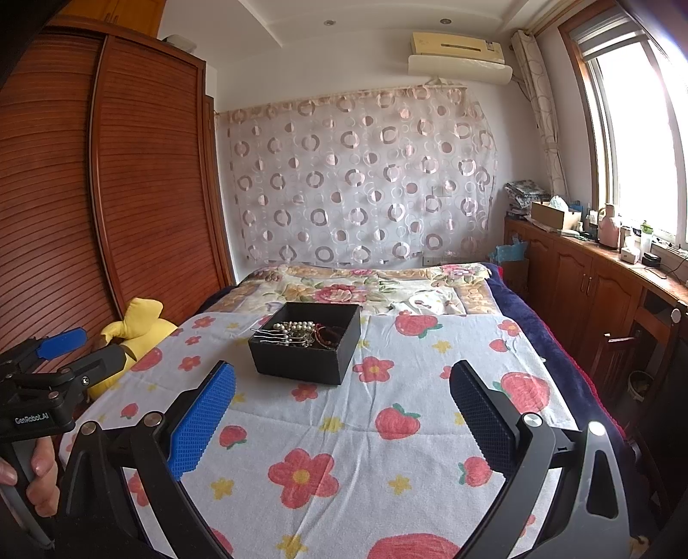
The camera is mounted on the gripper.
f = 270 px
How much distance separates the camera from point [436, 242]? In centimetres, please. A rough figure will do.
Point [436, 242] sits about 210cm away.
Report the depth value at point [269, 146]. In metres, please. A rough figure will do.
I'd say 1.97m.
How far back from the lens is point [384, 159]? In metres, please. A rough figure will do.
1.92m or so.
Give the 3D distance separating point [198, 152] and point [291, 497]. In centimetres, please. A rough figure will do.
About 150cm apart.
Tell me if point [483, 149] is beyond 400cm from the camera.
no
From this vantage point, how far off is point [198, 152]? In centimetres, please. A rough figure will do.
That's 112cm.
